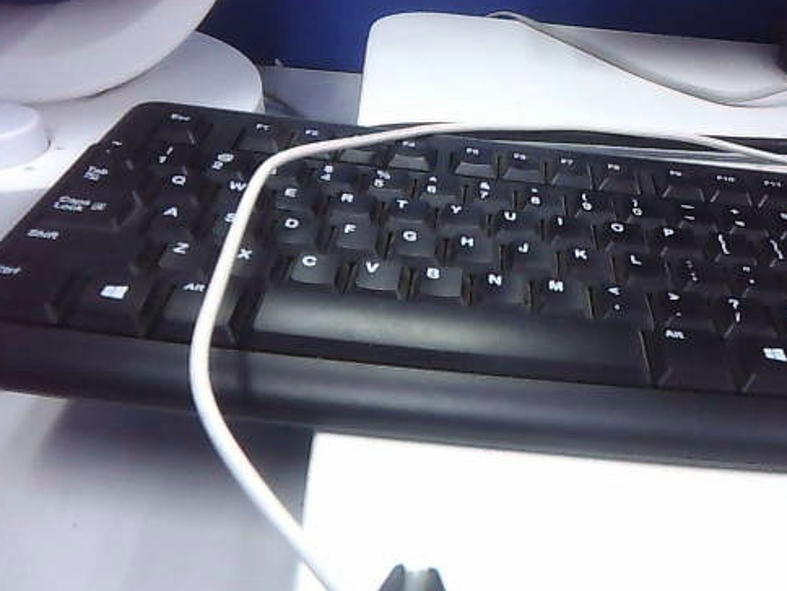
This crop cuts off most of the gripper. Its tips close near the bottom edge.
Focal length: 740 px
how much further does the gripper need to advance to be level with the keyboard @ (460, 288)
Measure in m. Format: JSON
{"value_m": 0.129}
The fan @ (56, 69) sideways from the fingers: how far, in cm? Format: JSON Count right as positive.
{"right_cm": -18.4}
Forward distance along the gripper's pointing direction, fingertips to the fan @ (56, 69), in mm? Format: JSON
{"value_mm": 267}
